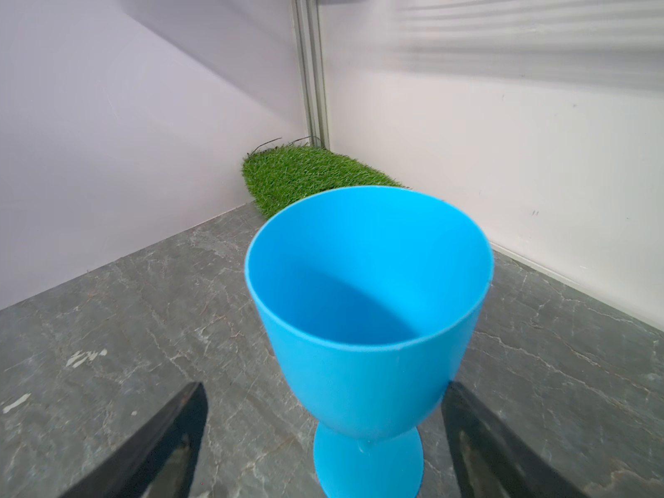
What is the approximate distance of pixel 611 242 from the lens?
27.3 centimetres

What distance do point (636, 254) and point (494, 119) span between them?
175mm

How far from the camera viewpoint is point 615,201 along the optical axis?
26.0 cm

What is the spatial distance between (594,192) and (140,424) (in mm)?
437

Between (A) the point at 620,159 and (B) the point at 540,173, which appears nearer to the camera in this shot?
(A) the point at 620,159

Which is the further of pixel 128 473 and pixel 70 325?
pixel 70 325

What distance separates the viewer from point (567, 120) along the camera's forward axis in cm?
26.5

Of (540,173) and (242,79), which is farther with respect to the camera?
(242,79)

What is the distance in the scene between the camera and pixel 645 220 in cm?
24.9

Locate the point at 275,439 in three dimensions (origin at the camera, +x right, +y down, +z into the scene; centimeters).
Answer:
(-4.1, 12.9, 20.4)

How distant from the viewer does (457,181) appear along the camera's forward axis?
374mm

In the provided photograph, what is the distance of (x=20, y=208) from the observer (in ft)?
1.11

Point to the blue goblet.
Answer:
[365, 323]

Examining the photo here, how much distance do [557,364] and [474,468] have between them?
0.20m

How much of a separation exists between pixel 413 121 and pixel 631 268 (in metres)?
0.28

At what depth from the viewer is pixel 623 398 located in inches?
8.21

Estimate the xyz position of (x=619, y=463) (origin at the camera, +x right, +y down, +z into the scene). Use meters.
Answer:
(0.175, 0.123, 0.181)

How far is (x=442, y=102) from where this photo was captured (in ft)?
1.16
